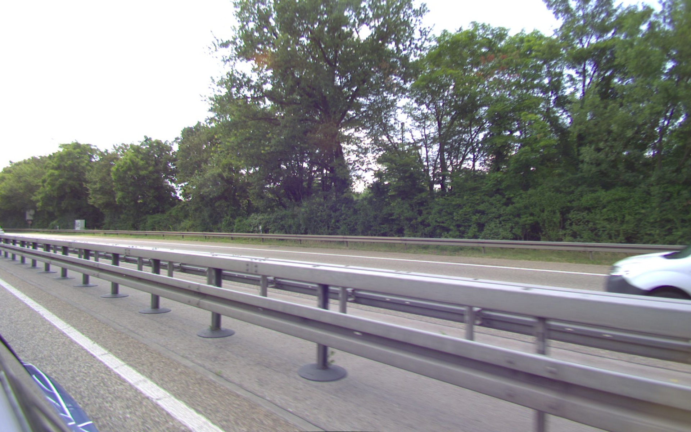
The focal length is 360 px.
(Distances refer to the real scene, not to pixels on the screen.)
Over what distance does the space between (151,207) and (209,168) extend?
10106mm

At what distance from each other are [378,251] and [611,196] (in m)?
10.7

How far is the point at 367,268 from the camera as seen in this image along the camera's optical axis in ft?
45.1

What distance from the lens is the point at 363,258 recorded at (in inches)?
692

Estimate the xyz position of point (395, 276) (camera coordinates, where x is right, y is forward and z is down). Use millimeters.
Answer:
(1764, 11514, 1924)

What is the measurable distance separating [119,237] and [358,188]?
36.4m

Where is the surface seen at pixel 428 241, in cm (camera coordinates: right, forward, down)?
(434, 1765, 129)

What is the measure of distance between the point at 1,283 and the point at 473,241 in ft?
60.4

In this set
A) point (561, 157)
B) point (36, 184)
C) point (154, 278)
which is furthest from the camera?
point (36, 184)

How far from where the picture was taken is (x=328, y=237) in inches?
996

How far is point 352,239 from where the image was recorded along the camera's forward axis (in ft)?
80.4

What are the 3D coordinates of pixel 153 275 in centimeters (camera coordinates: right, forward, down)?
(-677, 1300, 215)

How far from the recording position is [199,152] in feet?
131

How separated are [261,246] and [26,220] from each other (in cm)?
7439

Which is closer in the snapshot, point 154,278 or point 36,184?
point 154,278

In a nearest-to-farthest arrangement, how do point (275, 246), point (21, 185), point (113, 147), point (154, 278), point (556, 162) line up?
point (154, 278) < point (556, 162) < point (275, 246) < point (113, 147) < point (21, 185)

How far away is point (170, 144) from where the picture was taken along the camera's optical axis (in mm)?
48225

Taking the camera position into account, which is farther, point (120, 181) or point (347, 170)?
point (120, 181)

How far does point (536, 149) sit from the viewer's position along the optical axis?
55.9 feet

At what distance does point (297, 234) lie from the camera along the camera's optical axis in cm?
2800

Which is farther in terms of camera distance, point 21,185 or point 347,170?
point 21,185

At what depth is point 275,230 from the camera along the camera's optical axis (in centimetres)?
2945

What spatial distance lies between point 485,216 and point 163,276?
15.5 m
